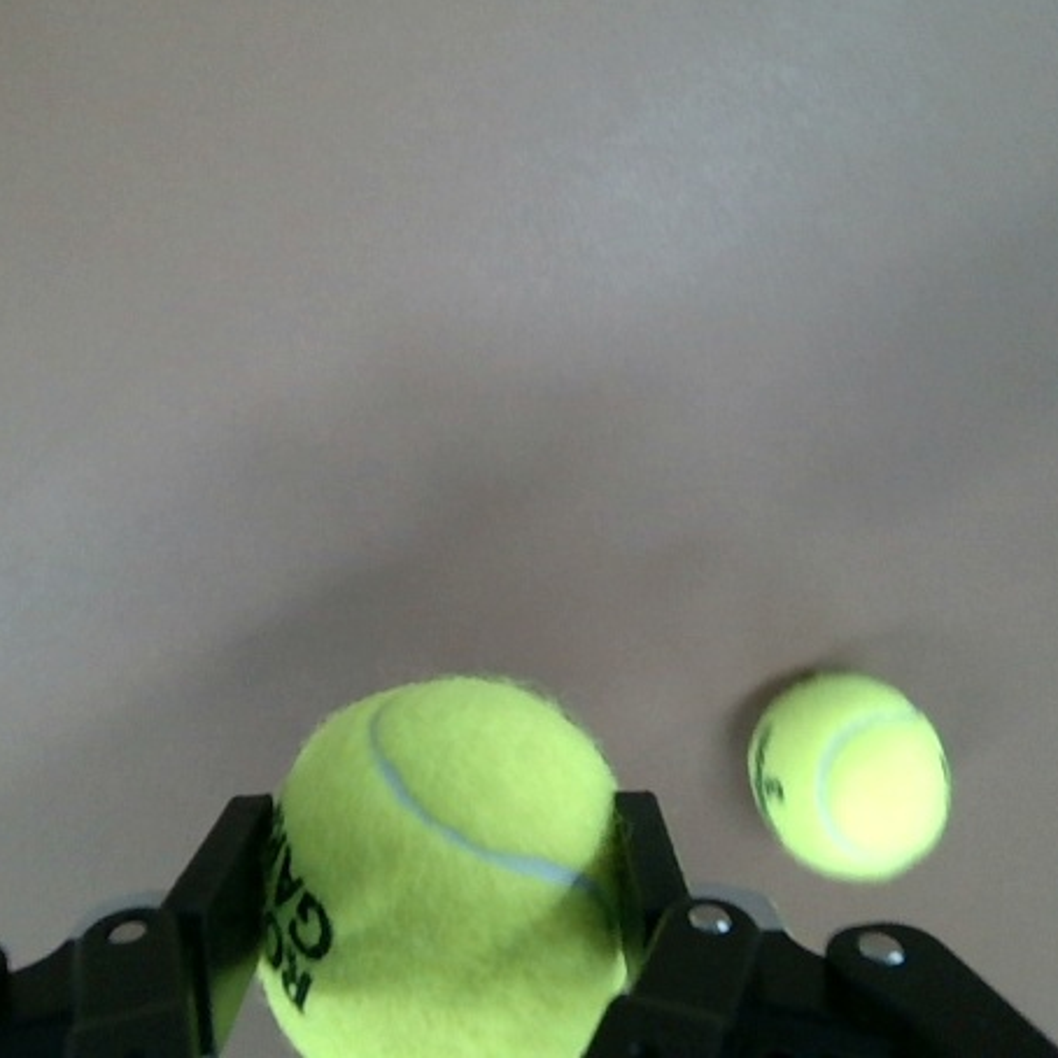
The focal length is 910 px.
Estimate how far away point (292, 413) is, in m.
0.338
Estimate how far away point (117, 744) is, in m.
0.371
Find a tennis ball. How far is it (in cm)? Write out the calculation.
Position in the image: (851, 779)
Endpoints: (773, 830), (928, 722)
Span in pixels = √((928 - 773)² + (830 - 722)²) = 189 px
Real span ≈ 6.5 cm
Distance = focal length × real span / span in pixels = 910 × 6.5 / 189 = 31.3 cm
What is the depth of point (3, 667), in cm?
36.7
